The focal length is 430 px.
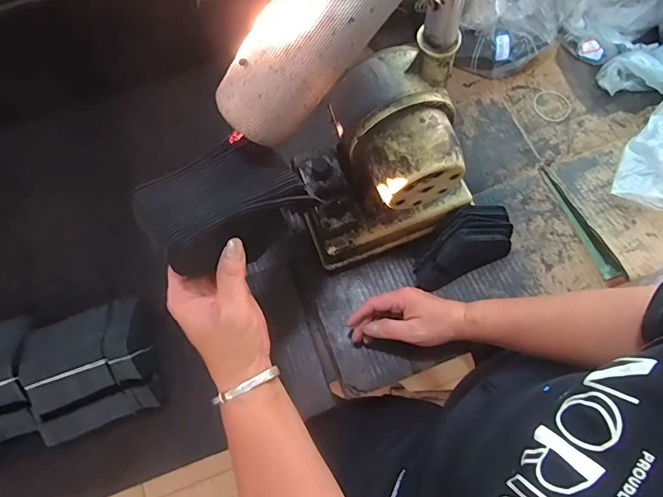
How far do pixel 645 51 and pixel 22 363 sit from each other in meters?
0.914

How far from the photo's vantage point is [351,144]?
45.1 cm

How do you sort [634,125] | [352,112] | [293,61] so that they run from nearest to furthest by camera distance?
[293,61], [352,112], [634,125]

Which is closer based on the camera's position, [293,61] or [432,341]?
[293,61]

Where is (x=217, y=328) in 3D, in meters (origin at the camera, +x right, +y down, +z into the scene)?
(-0.086, 0.061, 0.333)

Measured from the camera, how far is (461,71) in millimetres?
658

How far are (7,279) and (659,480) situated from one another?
0.727m

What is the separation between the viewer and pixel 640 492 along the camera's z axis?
23.2cm

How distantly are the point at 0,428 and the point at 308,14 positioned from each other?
55.8 centimetres

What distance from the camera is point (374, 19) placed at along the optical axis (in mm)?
262

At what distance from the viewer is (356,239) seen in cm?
53.6

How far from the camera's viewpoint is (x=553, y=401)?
333 mm

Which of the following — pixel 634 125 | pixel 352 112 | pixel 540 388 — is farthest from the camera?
pixel 634 125

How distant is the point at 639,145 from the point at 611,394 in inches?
16.94

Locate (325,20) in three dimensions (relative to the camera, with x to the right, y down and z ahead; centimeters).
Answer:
(-0.3, -13.7, 25.8)

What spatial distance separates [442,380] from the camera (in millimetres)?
1170

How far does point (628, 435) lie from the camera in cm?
25.6

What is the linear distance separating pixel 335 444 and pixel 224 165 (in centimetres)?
38.7

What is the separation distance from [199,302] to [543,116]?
563mm

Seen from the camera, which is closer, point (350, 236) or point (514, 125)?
point (350, 236)

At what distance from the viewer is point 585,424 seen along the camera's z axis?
0.925 feet

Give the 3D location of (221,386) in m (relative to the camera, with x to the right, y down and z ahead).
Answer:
(-0.087, 0.110, 0.348)
